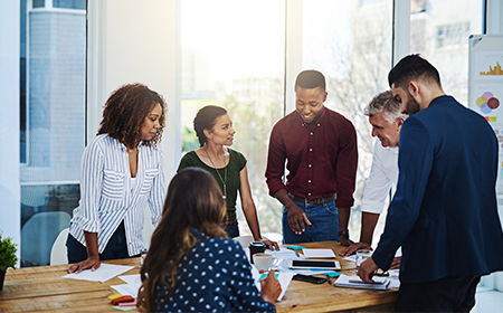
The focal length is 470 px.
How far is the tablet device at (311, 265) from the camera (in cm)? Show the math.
Edge pixels: (289, 264), (340, 265)
Physical size: about 23.4 cm
Size in the image = sqrt((340 - 289)^2 + (265 - 264)^2) = 51 px
Distance from the camera = focal length * physical size / size in the image = 470 * 23.4 / 51 = 215.6 cm
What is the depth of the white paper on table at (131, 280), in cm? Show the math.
Edge pixels: (118, 277), (140, 275)
Physical size: about 9.1 cm
Size in the image = sqrt((140 - 118)^2 + (277 - 275)^2) = 22 px
Distance from the camera = focal length * physical size / size in the image = 470 * 9.1 / 22 = 194.4 cm
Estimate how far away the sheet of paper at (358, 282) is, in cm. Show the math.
Edge pixels: (335, 280), (389, 284)
Physical size: about 21.9 cm
Size in the image = sqrt((389 - 335)^2 + (284 - 280)^2) = 54 px
Distance from the camera = focal length * physical size / size in the image = 470 * 21.9 / 54 = 190.6 cm
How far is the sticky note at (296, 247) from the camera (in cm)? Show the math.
Edge pixels: (287, 246), (306, 249)
Physical size: about 9.7 cm
Size in the image = sqrt((306 - 287)^2 + (249 - 246)^2) = 19 px
Distance from the camera = focal length * physical size / size in the image = 470 * 9.7 / 19 = 239.9 cm
